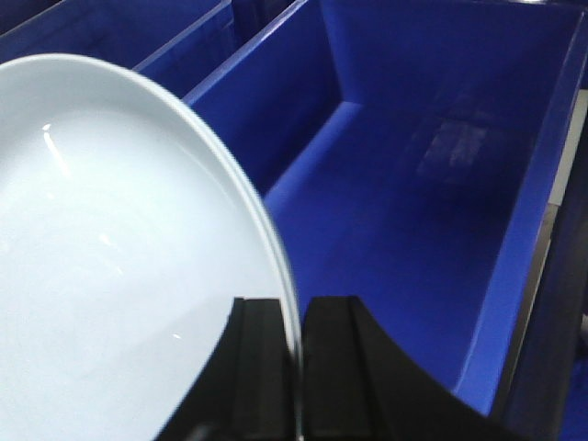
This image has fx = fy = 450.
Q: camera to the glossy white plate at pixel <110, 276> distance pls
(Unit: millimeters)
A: ~155 millimeters
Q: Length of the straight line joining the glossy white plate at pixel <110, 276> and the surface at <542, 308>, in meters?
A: ~0.369 meters
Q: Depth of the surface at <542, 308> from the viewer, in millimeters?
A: ~392 millimeters
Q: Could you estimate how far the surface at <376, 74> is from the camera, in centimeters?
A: ~66.3 centimeters
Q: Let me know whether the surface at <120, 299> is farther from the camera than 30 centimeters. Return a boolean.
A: False
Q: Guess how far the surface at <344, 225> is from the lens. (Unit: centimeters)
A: ~53.7 centimeters
